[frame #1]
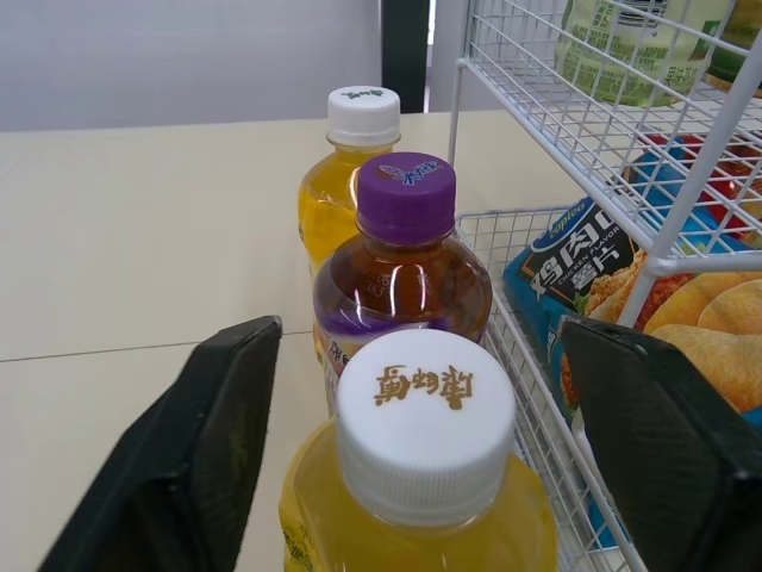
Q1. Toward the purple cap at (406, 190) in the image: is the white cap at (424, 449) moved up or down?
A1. up

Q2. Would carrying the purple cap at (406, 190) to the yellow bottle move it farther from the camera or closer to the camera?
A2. closer

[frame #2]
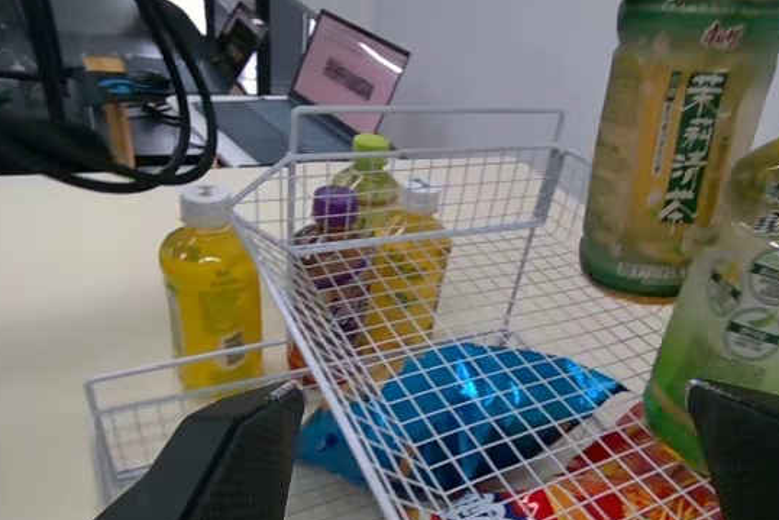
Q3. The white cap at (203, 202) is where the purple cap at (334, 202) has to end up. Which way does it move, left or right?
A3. left

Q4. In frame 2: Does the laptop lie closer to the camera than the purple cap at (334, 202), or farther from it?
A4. farther

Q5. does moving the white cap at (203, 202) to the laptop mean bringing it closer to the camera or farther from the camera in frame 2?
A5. farther

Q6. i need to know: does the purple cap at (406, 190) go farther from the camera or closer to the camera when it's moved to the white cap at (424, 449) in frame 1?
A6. closer

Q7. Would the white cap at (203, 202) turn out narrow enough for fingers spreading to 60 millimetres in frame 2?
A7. yes

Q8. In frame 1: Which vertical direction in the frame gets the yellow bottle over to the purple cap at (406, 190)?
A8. up

